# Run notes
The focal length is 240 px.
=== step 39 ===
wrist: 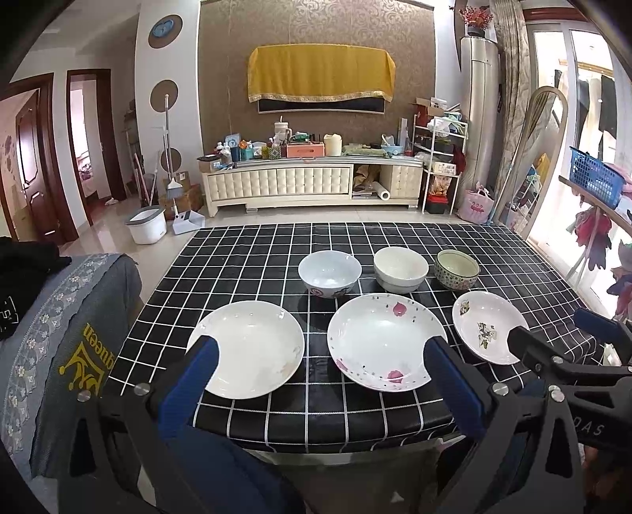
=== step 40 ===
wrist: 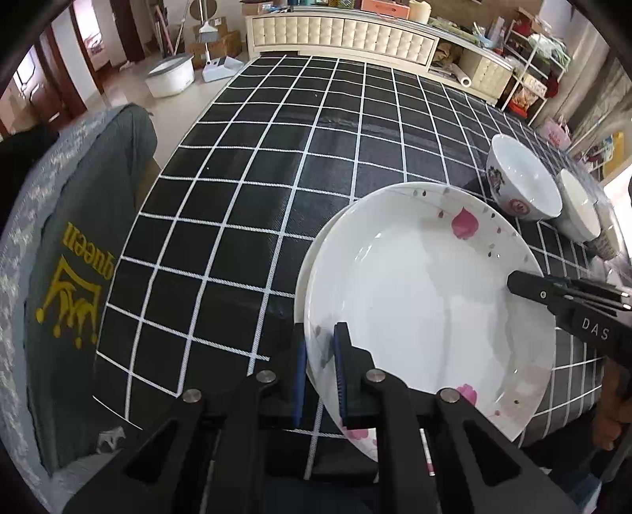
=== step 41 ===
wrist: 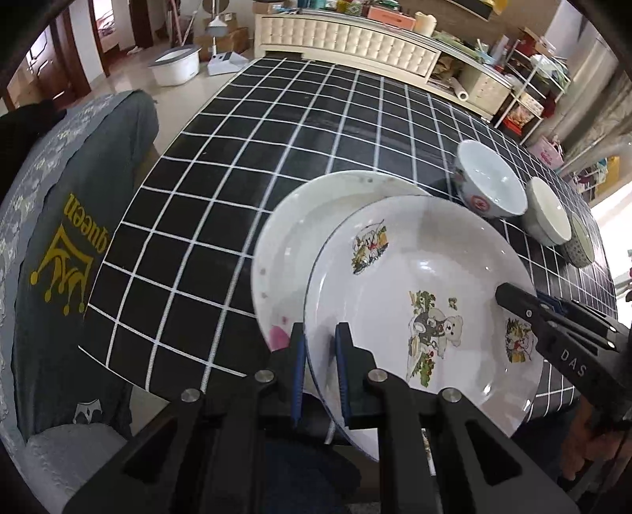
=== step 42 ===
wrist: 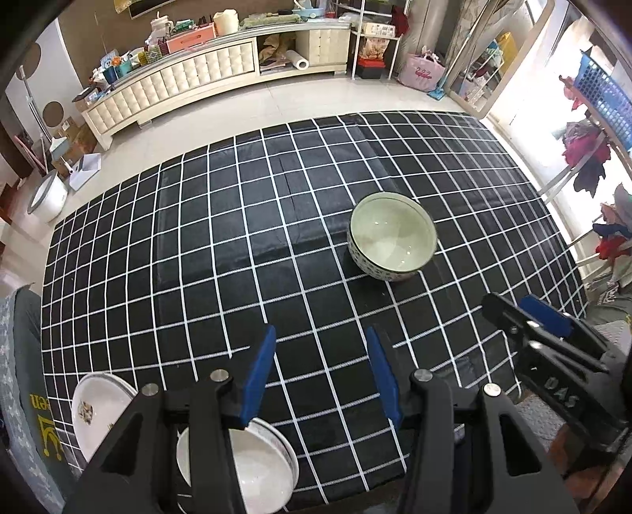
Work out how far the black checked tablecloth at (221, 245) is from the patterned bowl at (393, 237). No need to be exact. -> approx. 9 inches
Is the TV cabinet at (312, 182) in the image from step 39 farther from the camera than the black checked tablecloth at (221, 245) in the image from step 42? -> yes
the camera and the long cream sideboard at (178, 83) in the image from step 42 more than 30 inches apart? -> yes
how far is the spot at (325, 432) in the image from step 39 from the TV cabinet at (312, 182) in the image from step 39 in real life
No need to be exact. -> approx. 67 inches
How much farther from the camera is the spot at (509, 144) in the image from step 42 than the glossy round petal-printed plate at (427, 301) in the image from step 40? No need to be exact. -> 41 inches
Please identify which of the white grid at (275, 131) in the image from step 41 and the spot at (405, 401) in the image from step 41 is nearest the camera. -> the spot at (405, 401) in the image from step 41
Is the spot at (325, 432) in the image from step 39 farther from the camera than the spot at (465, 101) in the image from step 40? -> no
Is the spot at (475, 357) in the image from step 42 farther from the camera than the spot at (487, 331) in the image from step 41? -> yes
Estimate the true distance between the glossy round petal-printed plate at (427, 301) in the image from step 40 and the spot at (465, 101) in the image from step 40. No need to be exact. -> approx. 16 inches
